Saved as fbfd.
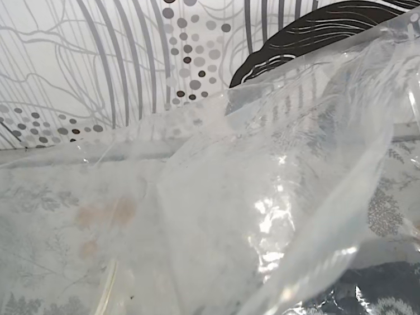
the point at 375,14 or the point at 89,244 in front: The point at 375,14.
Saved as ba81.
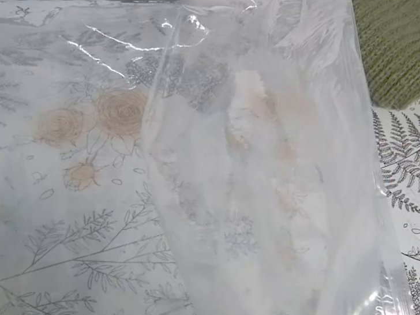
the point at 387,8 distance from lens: 32.4 centimetres.
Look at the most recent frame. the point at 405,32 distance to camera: 31.4 centimetres.
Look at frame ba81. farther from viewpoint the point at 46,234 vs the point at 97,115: The point at 97,115.
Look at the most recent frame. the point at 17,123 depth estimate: 27.3 centimetres.
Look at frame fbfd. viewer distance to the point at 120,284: 44.1 centimetres.
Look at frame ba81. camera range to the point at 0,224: 23.6 centimetres.
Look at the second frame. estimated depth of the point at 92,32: 32.7 centimetres.
